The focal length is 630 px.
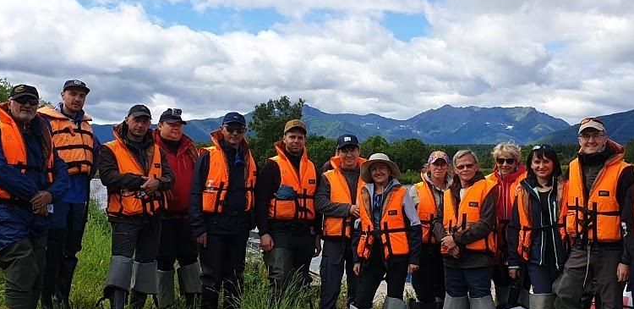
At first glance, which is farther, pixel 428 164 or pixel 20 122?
pixel 428 164

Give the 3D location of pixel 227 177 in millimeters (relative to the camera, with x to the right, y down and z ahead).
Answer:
(-776, 203, 5535)

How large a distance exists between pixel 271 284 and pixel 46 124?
2.32 meters

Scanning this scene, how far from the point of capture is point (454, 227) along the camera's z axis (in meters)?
5.47

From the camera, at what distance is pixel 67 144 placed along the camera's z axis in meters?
5.66

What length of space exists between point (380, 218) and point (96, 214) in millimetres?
11254

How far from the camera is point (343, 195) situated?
5551mm

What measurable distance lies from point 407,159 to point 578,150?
52.8 metres

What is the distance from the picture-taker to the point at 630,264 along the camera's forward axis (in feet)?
16.0

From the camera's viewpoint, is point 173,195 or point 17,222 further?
point 173,195

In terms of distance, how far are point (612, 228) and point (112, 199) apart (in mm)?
4174

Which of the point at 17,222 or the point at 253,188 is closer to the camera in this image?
the point at 17,222

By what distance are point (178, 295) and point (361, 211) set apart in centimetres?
241

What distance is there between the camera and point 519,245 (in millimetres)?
5415

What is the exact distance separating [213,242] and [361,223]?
52.0 inches

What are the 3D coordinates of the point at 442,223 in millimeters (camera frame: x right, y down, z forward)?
(1134, 620, 5629)

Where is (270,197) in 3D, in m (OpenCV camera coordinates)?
(-0.42, 0.39, 5.63)

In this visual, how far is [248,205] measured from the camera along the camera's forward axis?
5659 millimetres

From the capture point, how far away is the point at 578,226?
5.06 meters

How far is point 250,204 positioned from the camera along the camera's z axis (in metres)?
5.67

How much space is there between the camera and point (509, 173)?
226 inches
